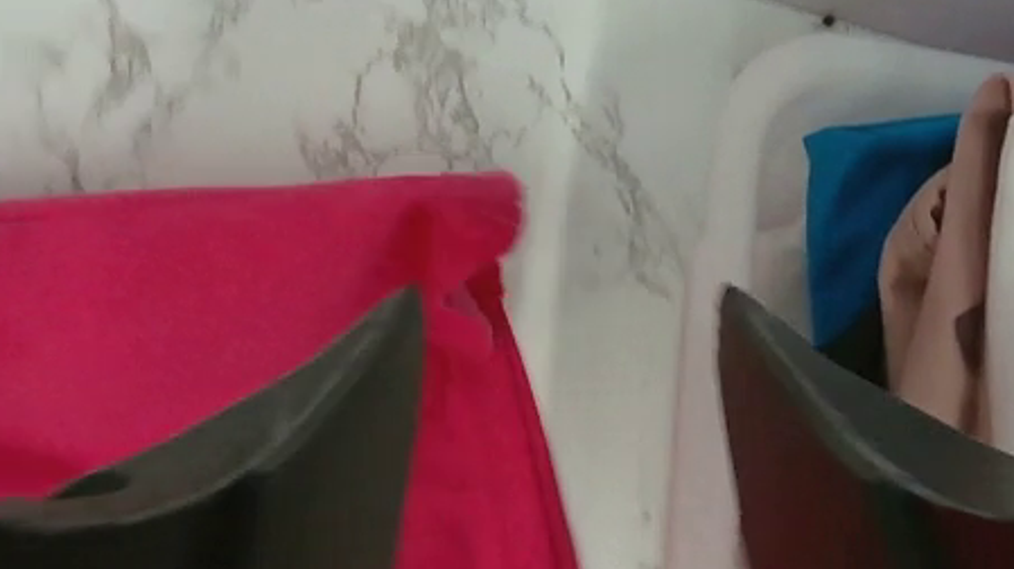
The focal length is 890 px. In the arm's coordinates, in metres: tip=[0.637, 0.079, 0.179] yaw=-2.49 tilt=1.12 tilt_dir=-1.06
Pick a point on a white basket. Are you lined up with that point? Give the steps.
White basket: pixel (827, 77)
Spot straight below the gripper: (444, 360)
Error right in the picture ~ 0.085 m
Error up in the picture ~ 0.069 m
Picture right, in the arm's axes = (cos(yaw), sin(yaw)) = (cos(-2.49), sin(-2.49)) = (-0.795, -0.606)
Picture up, in the arm's axes = (-sin(yaw), cos(yaw)) = (0.606, -0.795)
Move = error right * picture right + error up * picture up = 0.085 * (-0.795, -0.606) + 0.069 * (0.606, -0.795) = (-0.026, -0.106) m
New position = tip + move = (0.637, 0.079) + (-0.026, -0.106) = (0.611, -0.027) m
Distance to move = sqrt((-0.026)**2 + (-0.106)**2) = 0.109 m
Lined up (within 0.02 m)? 0.109 >= 0.02, so no
